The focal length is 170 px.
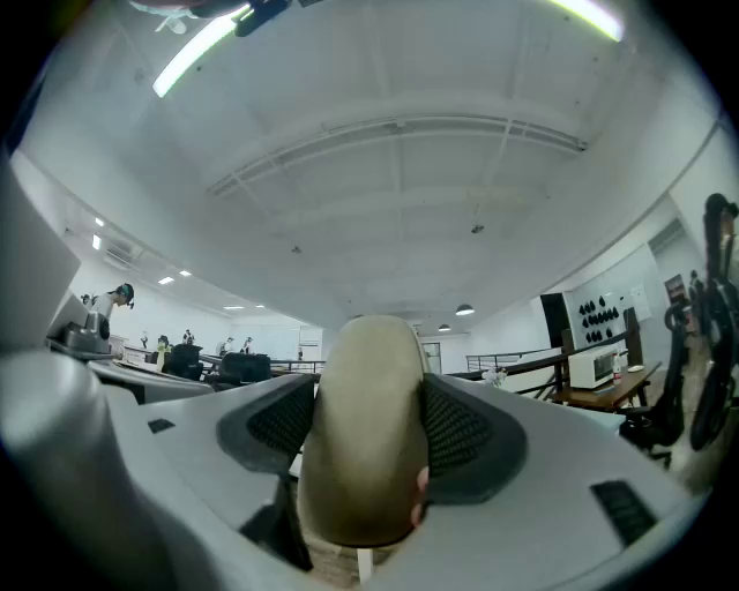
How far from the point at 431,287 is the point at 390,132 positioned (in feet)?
15.470

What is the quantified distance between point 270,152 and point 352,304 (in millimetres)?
5287

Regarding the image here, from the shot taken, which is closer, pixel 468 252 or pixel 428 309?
pixel 468 252

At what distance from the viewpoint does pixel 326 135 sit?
1.533 metres

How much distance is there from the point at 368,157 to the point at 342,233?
1.707 metres

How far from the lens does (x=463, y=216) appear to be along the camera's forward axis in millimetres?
2998

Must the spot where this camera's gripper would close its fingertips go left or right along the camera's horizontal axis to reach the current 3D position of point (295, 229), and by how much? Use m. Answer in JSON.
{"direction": "left", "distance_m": 1.546}

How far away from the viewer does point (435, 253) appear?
4111 millimetres

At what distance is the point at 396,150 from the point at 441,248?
8.376 ft

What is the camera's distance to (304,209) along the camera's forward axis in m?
2.864

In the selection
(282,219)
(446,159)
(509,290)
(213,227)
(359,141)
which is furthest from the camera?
(509,290)

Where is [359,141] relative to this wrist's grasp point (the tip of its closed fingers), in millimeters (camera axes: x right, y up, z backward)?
(-125, 1844, -1576)

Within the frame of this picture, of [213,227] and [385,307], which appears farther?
[385,307]

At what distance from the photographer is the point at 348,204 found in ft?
9.383

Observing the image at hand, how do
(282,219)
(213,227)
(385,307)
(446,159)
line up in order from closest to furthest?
(446,159), (213,227), (282,219), (385,307)

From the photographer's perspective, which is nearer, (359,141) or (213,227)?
(359,141)

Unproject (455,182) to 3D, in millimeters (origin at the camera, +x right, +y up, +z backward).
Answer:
(1353, 1759, -2368)

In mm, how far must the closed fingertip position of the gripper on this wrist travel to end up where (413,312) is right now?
7572

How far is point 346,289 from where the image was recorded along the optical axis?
578.9cm

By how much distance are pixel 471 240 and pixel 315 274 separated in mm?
4174

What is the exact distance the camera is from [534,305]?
11.273 ft

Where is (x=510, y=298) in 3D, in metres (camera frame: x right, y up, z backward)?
(3.534, -0.141, -3.723)

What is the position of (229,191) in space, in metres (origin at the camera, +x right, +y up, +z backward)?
(-2.257, 1.625, -2.096)

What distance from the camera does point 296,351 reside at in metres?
6.128

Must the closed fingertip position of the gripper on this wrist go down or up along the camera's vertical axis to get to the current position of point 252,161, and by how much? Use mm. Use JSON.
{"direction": "up", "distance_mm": 1811}

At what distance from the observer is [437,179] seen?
2.351 m

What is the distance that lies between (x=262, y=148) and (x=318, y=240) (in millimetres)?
2186
